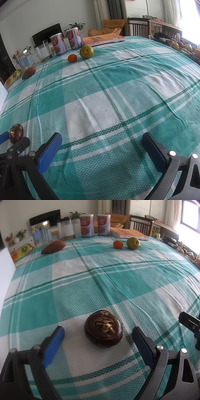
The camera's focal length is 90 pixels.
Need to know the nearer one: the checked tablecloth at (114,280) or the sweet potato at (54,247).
The checked tablecloth, I think.

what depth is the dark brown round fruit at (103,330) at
Maybe 3.7 in.

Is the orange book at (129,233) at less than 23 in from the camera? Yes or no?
Yes

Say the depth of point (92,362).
Looks like 3.5 in.

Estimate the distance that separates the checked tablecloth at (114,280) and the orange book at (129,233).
Just about 16.1 in.

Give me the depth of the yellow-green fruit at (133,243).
Maybe 10.5 in.

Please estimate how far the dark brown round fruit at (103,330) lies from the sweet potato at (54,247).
I get 12.2 in.

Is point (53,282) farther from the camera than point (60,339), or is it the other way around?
Point (53,282), by depth.

